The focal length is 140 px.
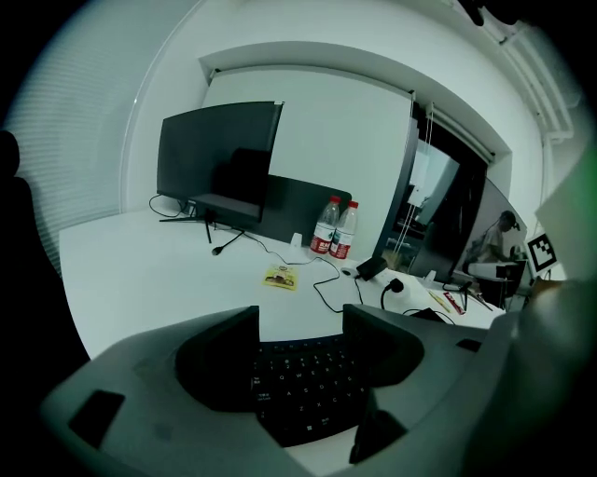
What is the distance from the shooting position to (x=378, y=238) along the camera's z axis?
69.4 cm

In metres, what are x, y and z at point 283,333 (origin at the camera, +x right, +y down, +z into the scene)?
(-0.028, 0.151, 0.198)

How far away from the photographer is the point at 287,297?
27.9cm

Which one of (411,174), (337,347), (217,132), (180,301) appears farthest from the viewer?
(411,174)

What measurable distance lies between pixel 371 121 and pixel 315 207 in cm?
55.9

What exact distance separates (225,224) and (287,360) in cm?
58.4

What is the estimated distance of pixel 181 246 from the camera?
1.124ft

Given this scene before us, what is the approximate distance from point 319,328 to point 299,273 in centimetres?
17.0

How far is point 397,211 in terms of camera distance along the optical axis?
732 mm

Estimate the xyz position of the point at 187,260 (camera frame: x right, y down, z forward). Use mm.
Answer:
(-283, 56, 297)

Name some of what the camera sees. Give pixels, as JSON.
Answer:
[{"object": "keyboard", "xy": [303, 391]}]

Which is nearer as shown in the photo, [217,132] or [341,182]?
[217,132]

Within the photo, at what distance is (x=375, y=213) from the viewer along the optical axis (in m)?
0.660

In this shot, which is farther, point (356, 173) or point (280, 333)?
point (356, 173)

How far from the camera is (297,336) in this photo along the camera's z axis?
0.196 meters

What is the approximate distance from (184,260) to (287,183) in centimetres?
39.8

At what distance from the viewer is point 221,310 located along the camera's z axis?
20.5cm

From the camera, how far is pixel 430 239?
45.1 centimetres
